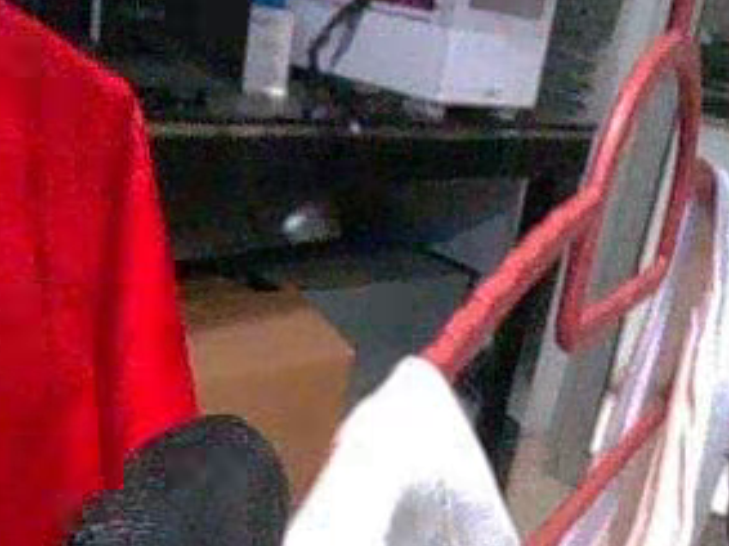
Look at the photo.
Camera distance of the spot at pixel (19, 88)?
28.8 centimeters
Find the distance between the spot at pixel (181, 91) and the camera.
100.1 centimeters
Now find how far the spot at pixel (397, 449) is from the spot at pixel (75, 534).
5.8 centimeters
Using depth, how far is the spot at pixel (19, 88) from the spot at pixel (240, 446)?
21.7 centimeters
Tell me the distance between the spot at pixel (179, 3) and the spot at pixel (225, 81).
8.7 centimeters
